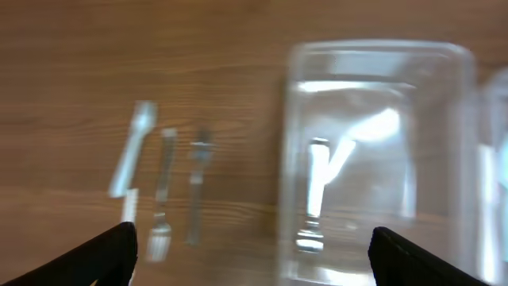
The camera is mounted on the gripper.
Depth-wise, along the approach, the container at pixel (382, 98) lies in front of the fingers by 29.1 centimeters.
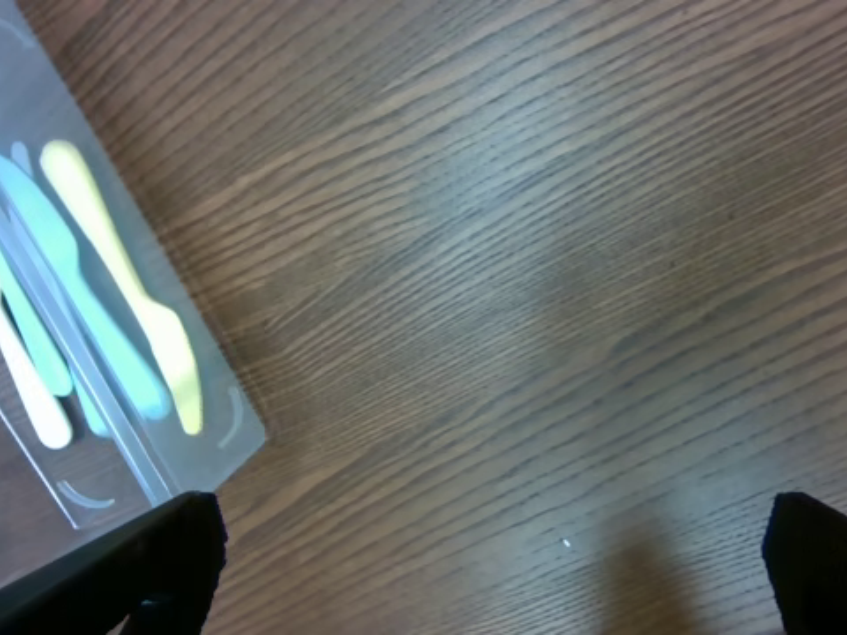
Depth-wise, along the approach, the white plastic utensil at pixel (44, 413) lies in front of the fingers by 21.5 centimeters.
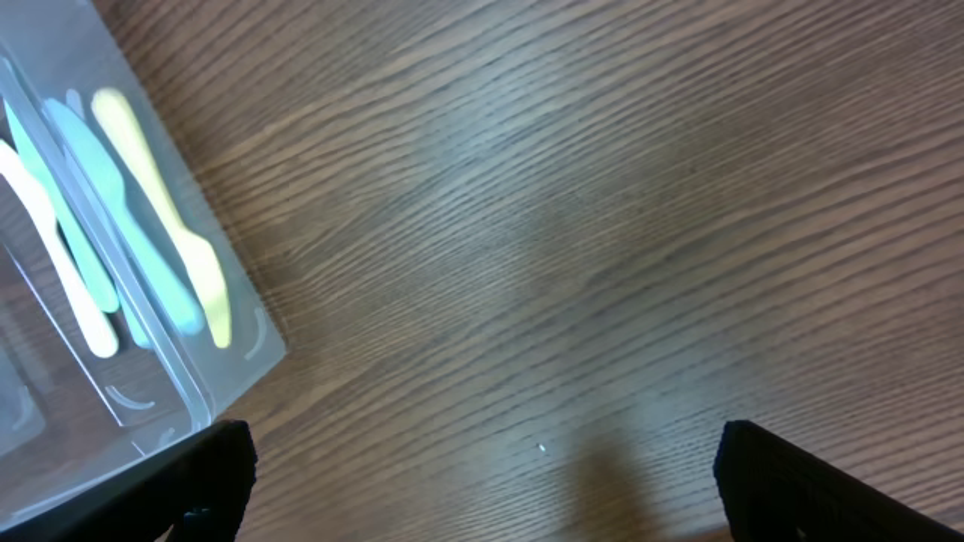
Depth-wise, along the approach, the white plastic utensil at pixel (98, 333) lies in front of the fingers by 21.8 centimeters.
